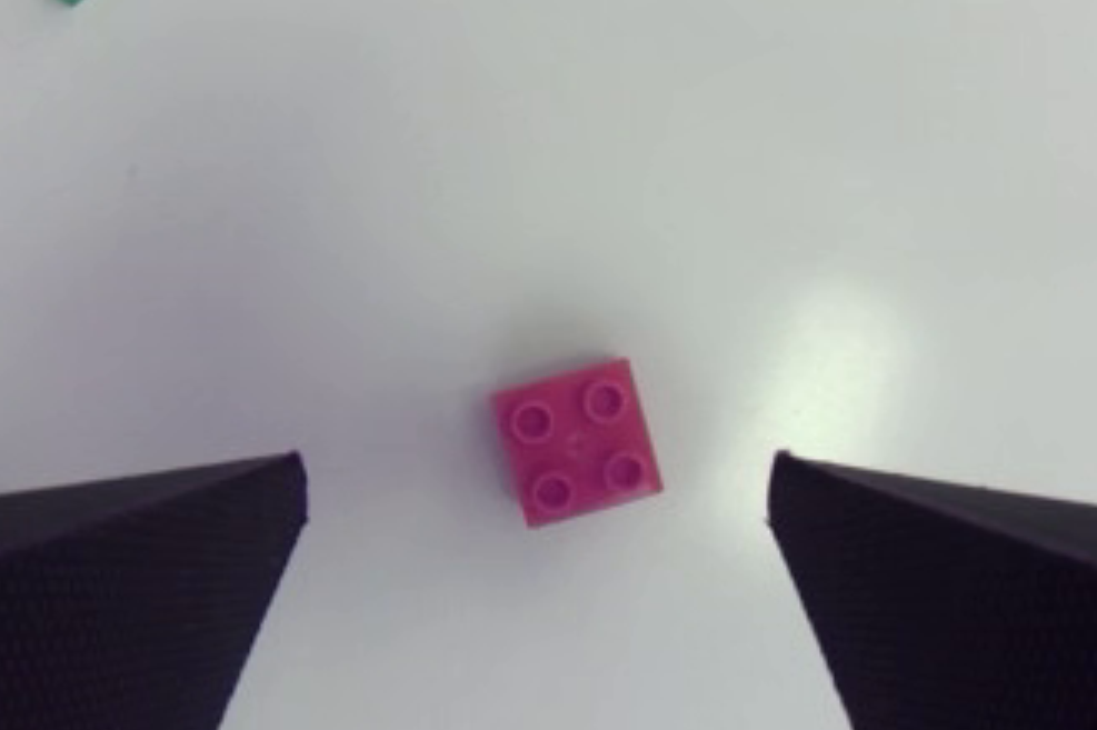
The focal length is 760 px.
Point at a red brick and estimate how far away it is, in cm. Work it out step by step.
Location: (578, 441)
Opposite edges: (505, 462), (643, 422)
Size in pixels = sqrt((643 - 505)^2 + (462 - 422)^2) = 144 px
True size ≈ 3.1 cm
Distance from the camera = focal length * true size / size in pixels = 760 * 3.1 / 144 = 16.4 cm
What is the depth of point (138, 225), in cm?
18.6
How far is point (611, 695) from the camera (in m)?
0.177
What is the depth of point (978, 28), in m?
0.189
